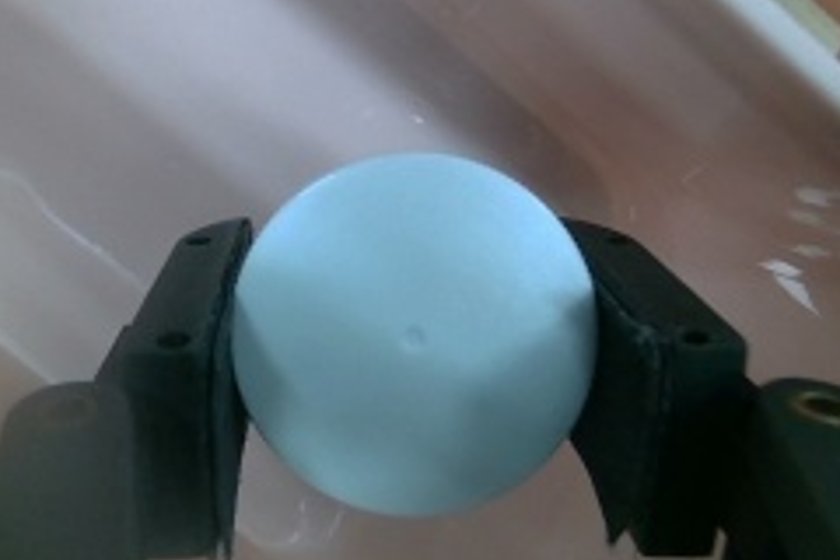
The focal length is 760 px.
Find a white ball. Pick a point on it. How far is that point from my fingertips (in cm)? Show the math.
Where the fingertips would meet: at (394, 278), depth ≈ 11.2 cm
White ball: at (414, 323), depth ≈ 8.4 cm
Ahead = object depth - fingertip depth = 8.4 - 11.2 = -2.8 cm
Right of the fingertips ≈ 0.0 cm
Down from the fingertips ≈ 0.3 cm
Distance = √(ahead² + right² + down²) = √((-2.8)² + 0.0² + 0.3²) = 2.8 cm
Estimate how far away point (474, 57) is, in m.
0.20
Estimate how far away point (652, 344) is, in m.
0.07
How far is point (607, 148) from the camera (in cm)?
19.9
